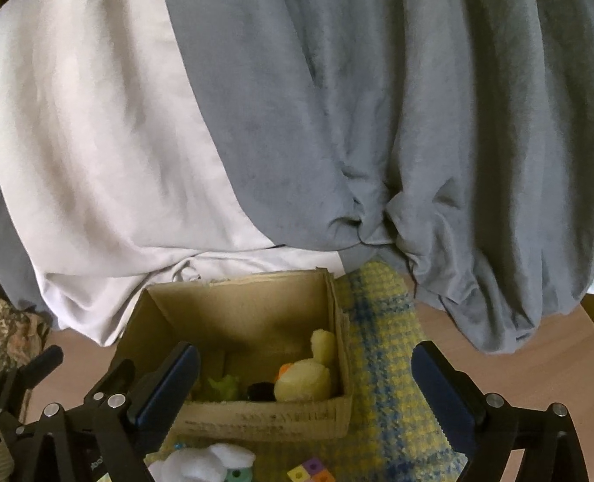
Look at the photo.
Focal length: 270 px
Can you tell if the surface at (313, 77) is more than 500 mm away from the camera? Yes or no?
No.
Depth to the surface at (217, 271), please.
In this image, the depth of the surface at (217, 271) is roughly 47.3 cm.
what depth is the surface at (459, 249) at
The distance between the lens and the surface at (459, 249) is 38.0 cm.
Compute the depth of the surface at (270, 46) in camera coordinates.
Relative to the camera, the surface at (270, 46) sits at a depth of 23.7 cm.
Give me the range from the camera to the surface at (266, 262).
The distance from the camera to the surface at (266, 262) is 46.9 cm.
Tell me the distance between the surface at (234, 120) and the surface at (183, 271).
A straight line from the surface at (234, 120) to the surface at (183, 271) would be 30.0 cm long.
